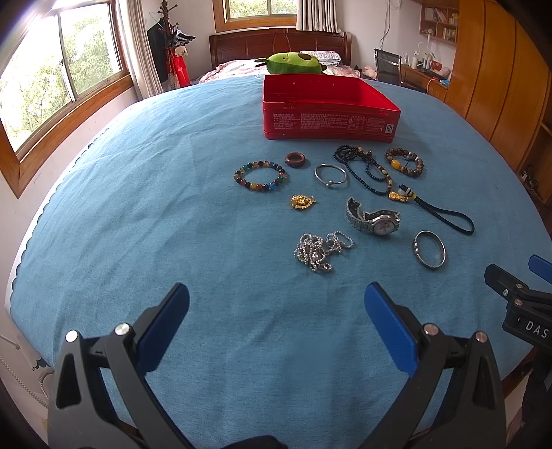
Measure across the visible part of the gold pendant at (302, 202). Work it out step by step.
Real size ≈ 3.3 cm
Endpoints: (289, 202), (316, 202)
Size in pixels = 316 - 289 = 27 px
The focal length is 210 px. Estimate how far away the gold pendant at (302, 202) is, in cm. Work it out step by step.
Depth = focal length · real size / size in pixels = 210 · 3.3 / 27 = 25.7 cm
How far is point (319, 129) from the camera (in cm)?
33.1
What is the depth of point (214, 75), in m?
1.876
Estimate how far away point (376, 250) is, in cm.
21.4
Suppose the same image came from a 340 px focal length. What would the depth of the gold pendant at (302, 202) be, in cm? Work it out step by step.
Depth = focal length · real size / size in pixels = 340 · 3.3 / 27 = 41.6 cm
